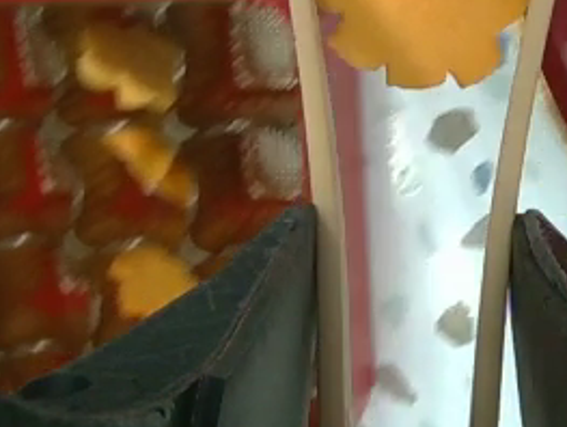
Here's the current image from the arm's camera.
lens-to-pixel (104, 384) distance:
0.079 m.
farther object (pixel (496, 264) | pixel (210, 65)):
Pixel (210, 65).
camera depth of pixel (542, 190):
0.299 m.
